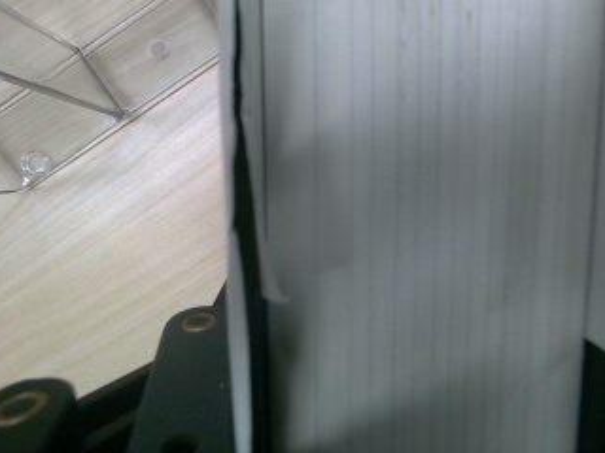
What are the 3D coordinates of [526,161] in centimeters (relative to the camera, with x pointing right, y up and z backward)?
(3.4, 1.0, -5.9)

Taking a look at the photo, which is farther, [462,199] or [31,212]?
[31,212]

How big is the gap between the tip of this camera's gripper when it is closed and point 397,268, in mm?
52

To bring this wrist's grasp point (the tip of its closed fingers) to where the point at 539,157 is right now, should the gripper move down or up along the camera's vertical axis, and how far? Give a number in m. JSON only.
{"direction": "up", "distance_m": 0.018}

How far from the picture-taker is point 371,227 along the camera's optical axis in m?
0.06

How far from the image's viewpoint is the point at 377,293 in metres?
0.06

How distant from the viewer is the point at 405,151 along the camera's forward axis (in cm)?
5.9

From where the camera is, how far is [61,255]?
0.851ft

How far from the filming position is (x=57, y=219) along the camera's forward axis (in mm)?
257

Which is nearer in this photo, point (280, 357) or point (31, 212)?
point (280, 357)

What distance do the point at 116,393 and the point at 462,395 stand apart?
55mm

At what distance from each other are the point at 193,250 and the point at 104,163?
73mm

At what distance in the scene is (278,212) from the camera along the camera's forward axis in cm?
6.0

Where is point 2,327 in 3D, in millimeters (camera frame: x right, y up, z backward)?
(-183, -62, -264)

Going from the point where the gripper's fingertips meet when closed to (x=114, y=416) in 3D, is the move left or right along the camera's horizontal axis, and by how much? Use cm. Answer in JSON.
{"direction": "left", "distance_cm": 4.7}

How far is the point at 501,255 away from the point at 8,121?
0.28 metres

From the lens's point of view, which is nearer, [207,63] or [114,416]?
[114,416]

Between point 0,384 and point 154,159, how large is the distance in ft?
0.56

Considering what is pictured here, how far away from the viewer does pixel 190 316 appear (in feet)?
0.26

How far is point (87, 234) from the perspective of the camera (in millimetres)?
258

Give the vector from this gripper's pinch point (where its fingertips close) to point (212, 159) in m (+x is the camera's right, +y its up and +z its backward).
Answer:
(-0.072, 0.049, -0.143)

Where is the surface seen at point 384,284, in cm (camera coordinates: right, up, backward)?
(1.2, -0.9, -6.1)

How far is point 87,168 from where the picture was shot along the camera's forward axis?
0.25 meters

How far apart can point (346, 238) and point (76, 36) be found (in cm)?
25.5

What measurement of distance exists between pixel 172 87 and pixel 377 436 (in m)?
0.24
